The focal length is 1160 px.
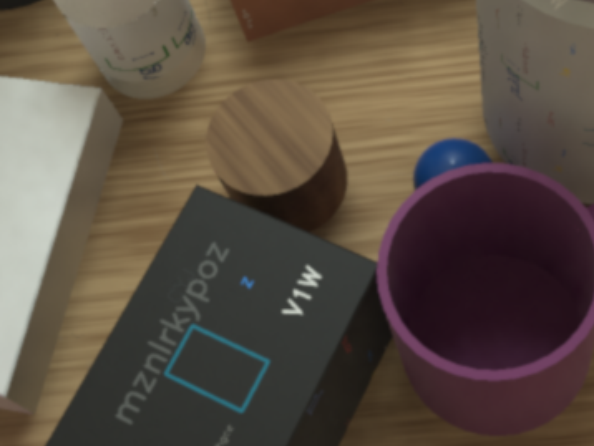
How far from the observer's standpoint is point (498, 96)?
15.65 inches

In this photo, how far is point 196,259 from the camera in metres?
0.383

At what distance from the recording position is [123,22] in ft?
1.417

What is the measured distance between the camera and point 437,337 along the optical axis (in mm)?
422

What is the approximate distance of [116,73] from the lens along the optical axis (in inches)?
18.45

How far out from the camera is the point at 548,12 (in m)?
0.320

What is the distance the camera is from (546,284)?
1.386 ft

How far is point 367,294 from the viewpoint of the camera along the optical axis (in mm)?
370

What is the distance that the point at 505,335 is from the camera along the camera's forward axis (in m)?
0.418
